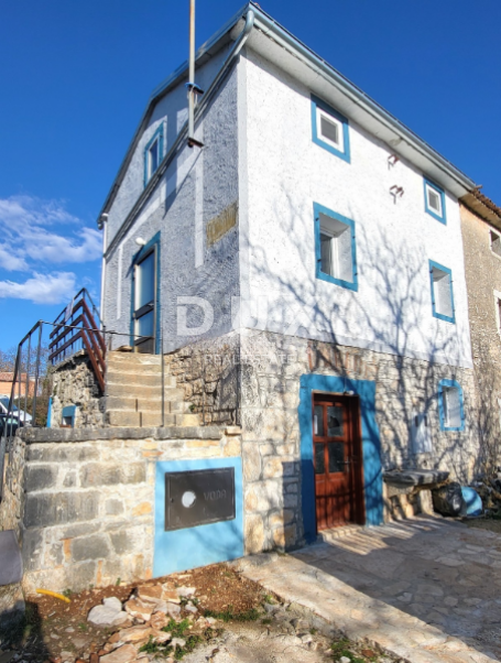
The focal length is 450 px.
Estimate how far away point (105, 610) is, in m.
3.41
